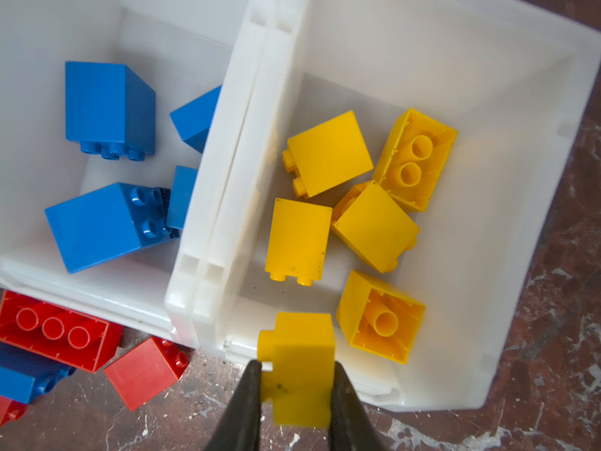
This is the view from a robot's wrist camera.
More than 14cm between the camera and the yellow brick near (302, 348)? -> no
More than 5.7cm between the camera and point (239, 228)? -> yes
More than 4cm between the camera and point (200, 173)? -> yes
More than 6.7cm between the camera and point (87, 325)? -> yes
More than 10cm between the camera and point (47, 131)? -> yes
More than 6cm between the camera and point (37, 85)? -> yes
